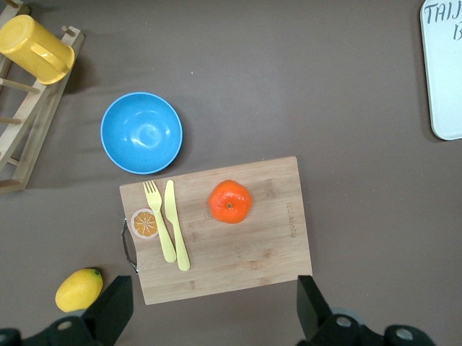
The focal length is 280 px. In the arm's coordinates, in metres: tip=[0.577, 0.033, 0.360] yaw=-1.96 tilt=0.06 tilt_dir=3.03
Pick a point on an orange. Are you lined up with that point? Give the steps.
Orange: pixel (229, 201)
Spot straight below the gripper: (224, 188)
Gap right in the picture: about 0.008 m
Gap up in the picture: about -0.020 m
Picture right, in the arm's axes = (cos(yaw), sin(yaw)) = (cos(-1.96), sin(-1.96)) = (-0.379, -0.925)
Picture up, in the arm's axes = (-sin(yaw), cos(yaw)) = (0.925, -0.379)
Move = gap right * picture right + gap up * picture up = 0.008 * (-0.379, -0.925) + (-0.020) * (0.925, -0.379) = (-0.022, 0.000) m
Target = tip + move = (0.577, 0.033) + (-0.022, 0.000) = (0.555, 0.033) m
Distance to move = sqrt((-0.022)^2 + 0.000^2) = 0.022 m
Lined up (within 0.02 m)? 0.022 >= 0.02, so no
